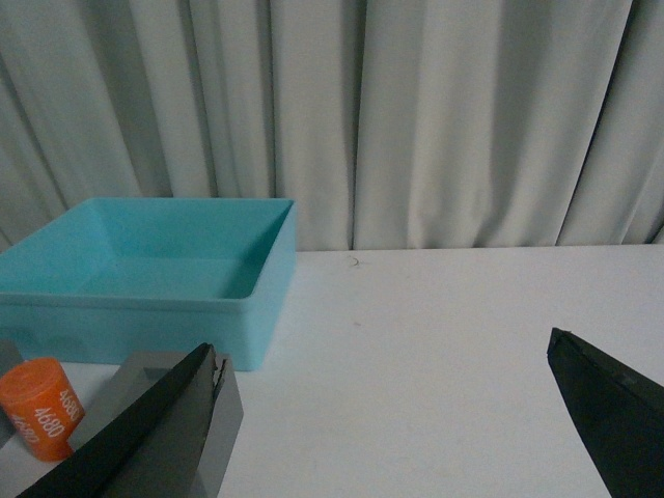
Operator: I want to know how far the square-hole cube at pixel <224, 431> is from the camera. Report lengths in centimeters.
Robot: 35 centimetres
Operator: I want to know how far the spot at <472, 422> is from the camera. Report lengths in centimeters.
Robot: 39 centimetres
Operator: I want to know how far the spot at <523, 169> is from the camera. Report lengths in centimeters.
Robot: 58 centimetres
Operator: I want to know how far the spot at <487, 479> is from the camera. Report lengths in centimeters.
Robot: 34 centimetres
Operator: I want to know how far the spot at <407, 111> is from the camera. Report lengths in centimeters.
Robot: 52 centimetres
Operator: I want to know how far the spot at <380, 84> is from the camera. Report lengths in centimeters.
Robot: 51 centimetres
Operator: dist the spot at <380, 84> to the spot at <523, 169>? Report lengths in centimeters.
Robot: 24 centimetres
